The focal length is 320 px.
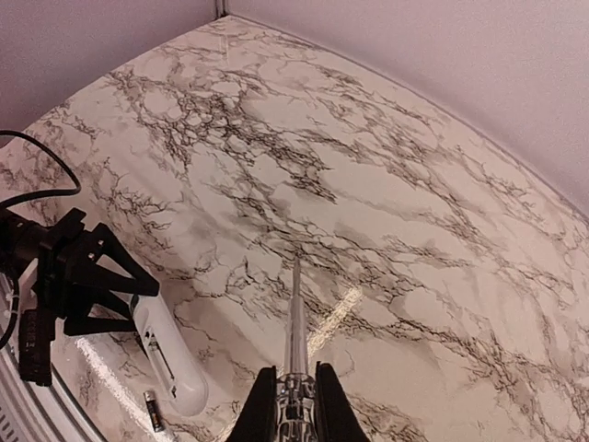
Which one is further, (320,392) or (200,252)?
(200,252)

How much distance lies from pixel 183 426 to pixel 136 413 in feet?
0.165

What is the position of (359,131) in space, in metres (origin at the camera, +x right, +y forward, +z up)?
(0.112, 0.473, 0.136)

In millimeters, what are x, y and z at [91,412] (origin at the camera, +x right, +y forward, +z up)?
(-202, 242, -200)

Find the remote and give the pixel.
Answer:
(170, 354)

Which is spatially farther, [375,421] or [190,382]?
[375,421]

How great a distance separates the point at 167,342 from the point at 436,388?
0.888ft

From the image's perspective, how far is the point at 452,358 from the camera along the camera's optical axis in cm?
29.6

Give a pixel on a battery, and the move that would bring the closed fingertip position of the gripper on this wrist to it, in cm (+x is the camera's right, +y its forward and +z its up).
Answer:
(154, 410), offset (-13.2, 15.7, -13.4)

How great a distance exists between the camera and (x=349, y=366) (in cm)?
29.2

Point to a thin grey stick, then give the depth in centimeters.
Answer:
(296, 318), 10.8 centimeters

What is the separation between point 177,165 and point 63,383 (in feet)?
1.032

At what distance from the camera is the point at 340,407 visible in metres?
0.068

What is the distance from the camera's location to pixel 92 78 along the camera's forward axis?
585 mm

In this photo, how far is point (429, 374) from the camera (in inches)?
11.31

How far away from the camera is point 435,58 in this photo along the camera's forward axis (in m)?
0.496

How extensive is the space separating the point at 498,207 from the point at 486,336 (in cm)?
20.6

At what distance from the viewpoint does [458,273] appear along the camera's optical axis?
1.153ft

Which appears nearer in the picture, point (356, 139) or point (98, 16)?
point (356, 139)

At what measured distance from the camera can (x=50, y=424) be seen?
22.4cm
